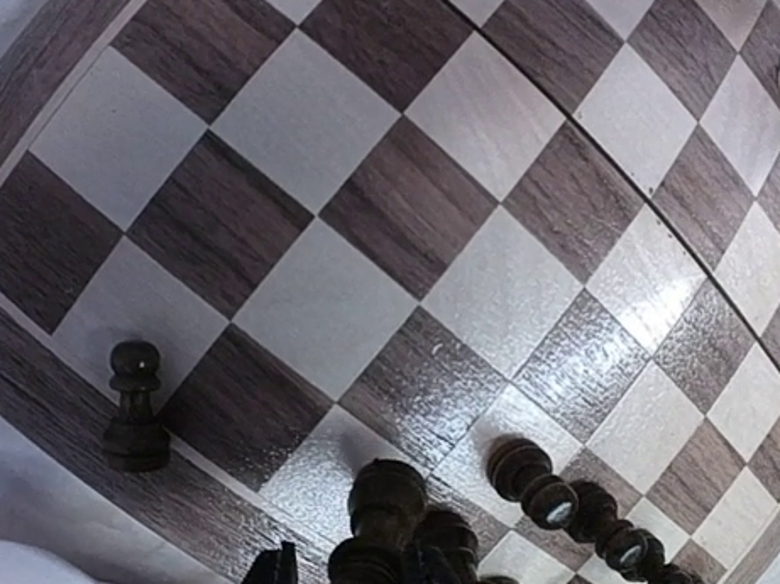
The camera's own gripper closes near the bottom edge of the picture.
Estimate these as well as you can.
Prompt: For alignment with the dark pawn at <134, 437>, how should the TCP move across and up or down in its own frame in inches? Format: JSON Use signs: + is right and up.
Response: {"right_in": -1.8, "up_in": 0.2}

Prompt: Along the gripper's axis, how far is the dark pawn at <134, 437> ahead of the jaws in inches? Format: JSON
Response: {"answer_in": 1.2}

